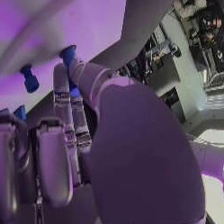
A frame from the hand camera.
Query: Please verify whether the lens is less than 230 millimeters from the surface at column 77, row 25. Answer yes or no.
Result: Yes.
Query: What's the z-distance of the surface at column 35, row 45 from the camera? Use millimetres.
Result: Approx. 81 millimeters.
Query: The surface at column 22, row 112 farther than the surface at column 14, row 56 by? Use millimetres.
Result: Approx. 89 millimeters.
